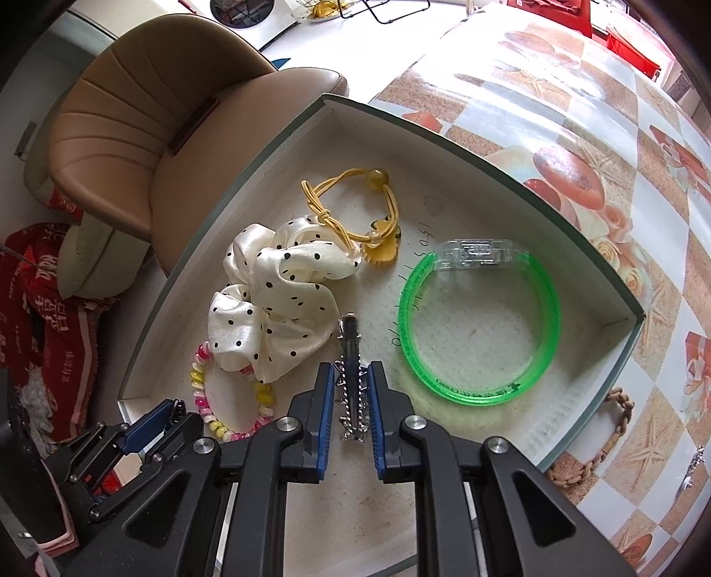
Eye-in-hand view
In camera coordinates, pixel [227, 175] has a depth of 14.9 inches.
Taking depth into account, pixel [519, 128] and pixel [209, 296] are 9.4 inches apart.
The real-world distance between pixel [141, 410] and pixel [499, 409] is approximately 10.6 inches.
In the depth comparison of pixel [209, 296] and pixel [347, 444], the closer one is pixel [347, 444].
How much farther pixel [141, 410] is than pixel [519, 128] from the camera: 2.1 inches.
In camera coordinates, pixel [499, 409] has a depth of 4.3 inches.
